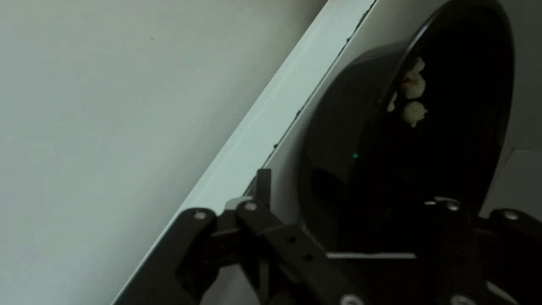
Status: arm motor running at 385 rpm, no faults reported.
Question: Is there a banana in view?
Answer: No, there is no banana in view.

Question: Point <20, 25> from the bowl at <449, 140>, distance? A rough figure will do. Write numbers in words.
Answer: Twenty-five centimetres.

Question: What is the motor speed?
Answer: 385 rpm

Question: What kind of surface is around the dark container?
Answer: It is a plain, pale surface next to a light-coloured edge or wall.

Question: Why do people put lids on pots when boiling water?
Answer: A lid keeps heat in, so the water boils faster.

Question: Is point <264, 281> nearer to the point the photo was taken from than the bowl at <449, 140>? Yes or no?
Answer: Yes.

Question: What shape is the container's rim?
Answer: The rim is rounded and looks like an oval from this angle.

